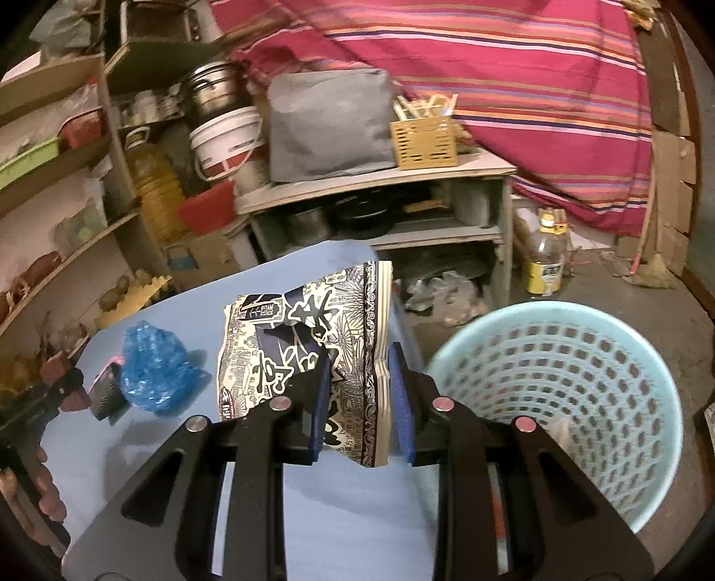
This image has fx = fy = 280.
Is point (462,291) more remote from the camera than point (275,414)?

Yep

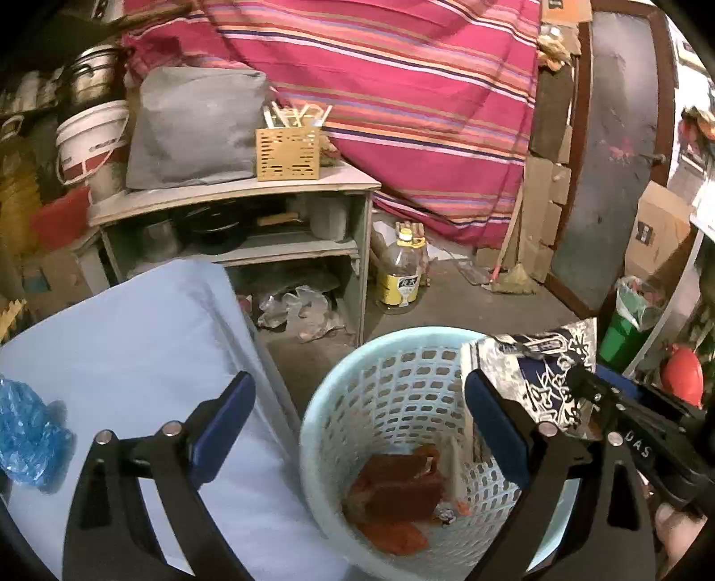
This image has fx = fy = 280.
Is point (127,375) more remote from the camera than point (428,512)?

Nope

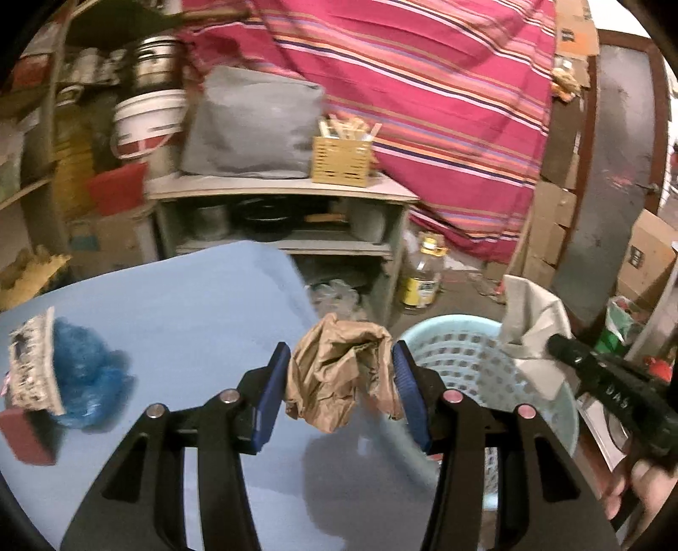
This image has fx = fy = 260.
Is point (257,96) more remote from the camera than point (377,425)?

Yep

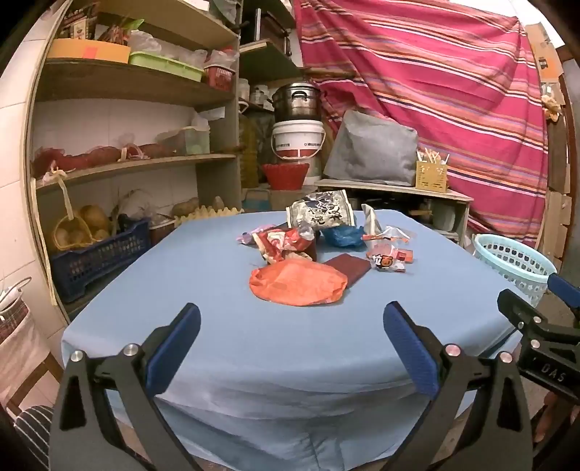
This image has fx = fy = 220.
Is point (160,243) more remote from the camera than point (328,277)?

Yep

